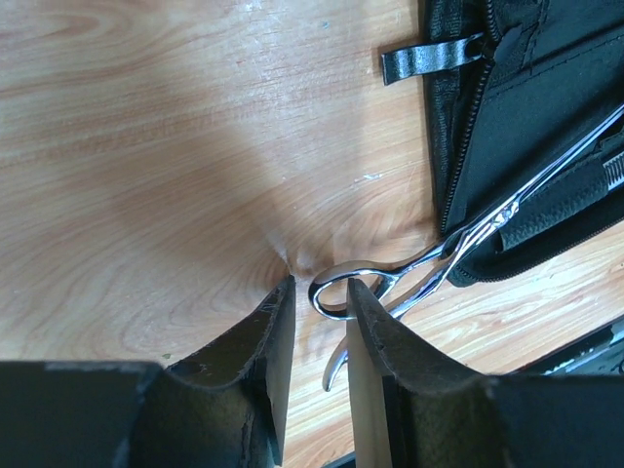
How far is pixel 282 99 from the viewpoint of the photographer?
0.111 metres

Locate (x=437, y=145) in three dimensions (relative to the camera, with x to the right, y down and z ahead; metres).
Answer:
(0.040, -0.028, 0.134)

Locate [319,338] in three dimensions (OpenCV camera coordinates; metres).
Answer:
(0.003, 0.044, 0.178)

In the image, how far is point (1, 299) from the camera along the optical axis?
111 millimetres

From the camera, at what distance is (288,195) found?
0.424 ft

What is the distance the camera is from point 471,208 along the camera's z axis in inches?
6.06

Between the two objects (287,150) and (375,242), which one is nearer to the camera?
(287,150)

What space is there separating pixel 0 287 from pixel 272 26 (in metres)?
0.095

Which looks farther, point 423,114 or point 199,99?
point 423,114

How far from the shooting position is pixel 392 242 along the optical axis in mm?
161

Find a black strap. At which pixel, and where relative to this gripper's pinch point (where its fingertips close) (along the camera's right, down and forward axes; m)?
[551, 219], offset (0.096, -0.025, 0.021)

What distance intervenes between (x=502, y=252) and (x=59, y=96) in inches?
6.46

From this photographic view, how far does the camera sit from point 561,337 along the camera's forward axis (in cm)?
29.7

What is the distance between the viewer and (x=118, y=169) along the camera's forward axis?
10.4cm

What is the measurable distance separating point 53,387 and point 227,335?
2.37 inches

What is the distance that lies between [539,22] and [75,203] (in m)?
0.134

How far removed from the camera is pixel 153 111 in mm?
100

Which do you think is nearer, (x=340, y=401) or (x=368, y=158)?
(x=368, y=158)
